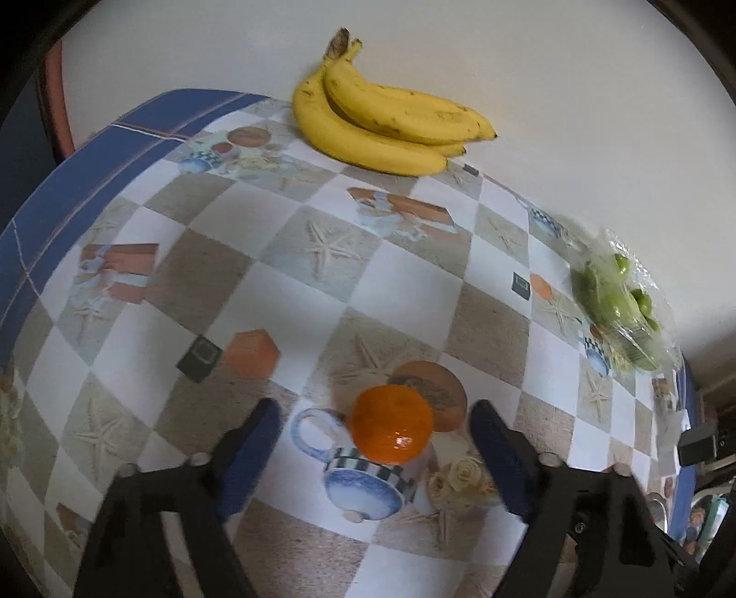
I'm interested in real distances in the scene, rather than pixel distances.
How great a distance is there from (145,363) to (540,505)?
19.2 cm

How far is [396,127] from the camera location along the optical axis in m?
0.21

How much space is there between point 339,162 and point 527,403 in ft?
0.86

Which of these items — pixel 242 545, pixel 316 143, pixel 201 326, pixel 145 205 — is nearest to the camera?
pixel 242 545

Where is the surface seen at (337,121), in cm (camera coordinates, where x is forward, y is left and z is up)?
(21.5, 3.4, 19.1)

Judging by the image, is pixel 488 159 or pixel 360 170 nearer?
pixel 360 170

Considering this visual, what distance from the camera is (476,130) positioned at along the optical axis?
0.720ft

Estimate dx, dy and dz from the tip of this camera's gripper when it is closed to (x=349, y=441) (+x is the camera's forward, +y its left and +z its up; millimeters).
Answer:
(10, 12, -27)

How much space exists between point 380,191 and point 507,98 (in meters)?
0.20

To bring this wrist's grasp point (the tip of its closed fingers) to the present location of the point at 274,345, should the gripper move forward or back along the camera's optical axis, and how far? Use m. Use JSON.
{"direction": "forward", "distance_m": 0.021}

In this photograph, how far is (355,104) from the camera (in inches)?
7.75

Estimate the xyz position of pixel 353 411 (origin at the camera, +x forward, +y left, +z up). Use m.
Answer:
(0.127, 0.009, -0.041)

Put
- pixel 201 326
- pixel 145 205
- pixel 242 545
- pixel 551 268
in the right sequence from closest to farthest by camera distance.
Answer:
pixel 242 545 < pixel 201 326 < pixel 145 205 < pixel 551 268

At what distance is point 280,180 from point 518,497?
10.05 inches

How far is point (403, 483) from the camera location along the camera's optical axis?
136 millimetres

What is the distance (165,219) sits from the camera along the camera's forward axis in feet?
0.54

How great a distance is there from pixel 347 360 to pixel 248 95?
407mm

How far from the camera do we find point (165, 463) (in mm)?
107

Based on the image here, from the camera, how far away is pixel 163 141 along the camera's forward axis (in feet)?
0.68

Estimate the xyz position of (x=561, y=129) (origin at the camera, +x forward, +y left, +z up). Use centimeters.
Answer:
(21.3, -21.7, 22.4)

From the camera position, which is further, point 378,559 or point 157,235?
point 157,235

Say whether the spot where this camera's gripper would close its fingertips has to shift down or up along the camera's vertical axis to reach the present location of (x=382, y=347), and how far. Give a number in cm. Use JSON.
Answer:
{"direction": "up", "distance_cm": 2.1}

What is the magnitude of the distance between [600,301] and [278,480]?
0.31 meters

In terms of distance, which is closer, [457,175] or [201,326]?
[201,326]

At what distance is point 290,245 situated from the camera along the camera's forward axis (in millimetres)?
181

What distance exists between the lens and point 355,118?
21.0 centimetres

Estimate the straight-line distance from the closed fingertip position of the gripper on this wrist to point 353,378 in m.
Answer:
0.03
